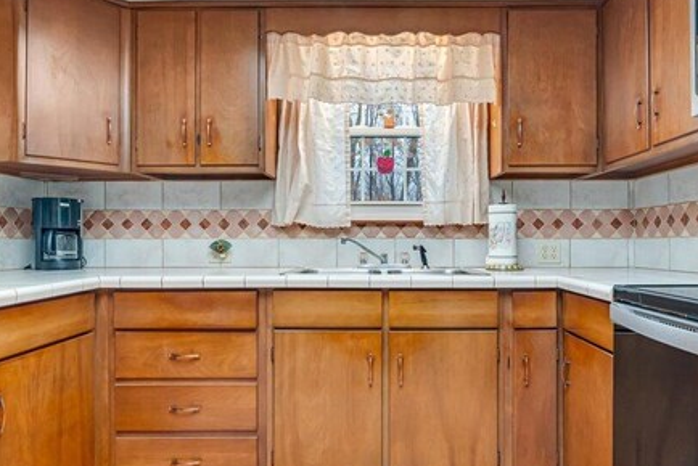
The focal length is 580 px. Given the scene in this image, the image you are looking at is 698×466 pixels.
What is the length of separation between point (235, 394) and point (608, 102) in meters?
1.91

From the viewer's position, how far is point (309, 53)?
2.53 metres

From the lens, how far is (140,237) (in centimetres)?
285

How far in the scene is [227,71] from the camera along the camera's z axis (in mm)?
2547

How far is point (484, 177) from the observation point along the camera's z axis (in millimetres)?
2690

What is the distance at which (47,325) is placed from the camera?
1935 millimetres

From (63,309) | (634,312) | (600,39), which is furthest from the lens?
(600,39)

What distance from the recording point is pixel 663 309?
1.27 meters

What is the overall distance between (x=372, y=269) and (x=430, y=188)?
47cm

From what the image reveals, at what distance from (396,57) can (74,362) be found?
5.76 feet

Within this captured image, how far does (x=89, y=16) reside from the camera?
2464 mm

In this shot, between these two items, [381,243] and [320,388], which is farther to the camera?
[381,243]

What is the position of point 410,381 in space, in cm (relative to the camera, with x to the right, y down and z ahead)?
(24, 56, 218)

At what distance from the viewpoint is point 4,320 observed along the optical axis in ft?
5.65

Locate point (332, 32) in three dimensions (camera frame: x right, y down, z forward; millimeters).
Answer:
(-70, -862, 2517)

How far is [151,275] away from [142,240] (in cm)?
67

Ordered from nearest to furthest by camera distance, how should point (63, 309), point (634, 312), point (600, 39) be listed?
point (634, 312)
point (63, 309)
point (600, 39)

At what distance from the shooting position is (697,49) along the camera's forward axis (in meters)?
1.51

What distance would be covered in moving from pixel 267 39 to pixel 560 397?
6.19 ft

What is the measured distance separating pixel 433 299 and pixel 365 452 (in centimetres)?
63

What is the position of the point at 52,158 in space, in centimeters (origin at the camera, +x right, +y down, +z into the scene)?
(-117, -29, 236)

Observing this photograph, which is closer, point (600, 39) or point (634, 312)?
point (634, 312)

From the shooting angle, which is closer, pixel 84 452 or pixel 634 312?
pixel 634 312
